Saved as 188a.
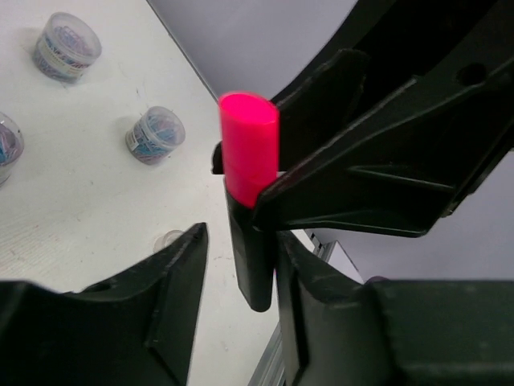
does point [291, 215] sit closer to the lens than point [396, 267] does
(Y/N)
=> Y
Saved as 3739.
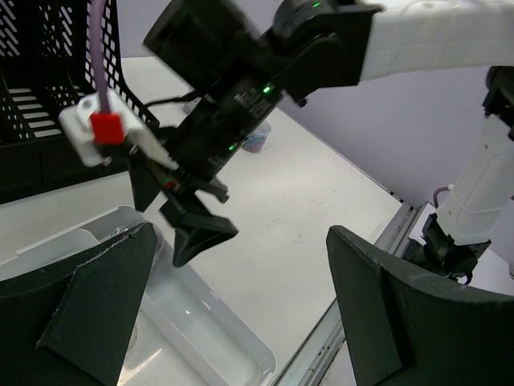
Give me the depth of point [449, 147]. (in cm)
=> Somewhere near 71.5 centimeters.
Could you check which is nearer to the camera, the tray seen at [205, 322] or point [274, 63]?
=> Point [274, 63] is nearer.
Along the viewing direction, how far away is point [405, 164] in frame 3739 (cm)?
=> I'd estimate 78.2 centimeters.
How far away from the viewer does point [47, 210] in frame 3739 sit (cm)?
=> The camera is 40.6 centimeters from point [47, 210] in frame 3739.
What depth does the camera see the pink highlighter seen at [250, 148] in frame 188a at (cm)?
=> It's about 9.4 centimeters away.
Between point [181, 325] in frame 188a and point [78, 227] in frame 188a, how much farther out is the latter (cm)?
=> by 22.8 centimeters
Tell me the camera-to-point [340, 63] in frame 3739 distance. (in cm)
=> Roughly 23.3 centimeters from the viewpoint.
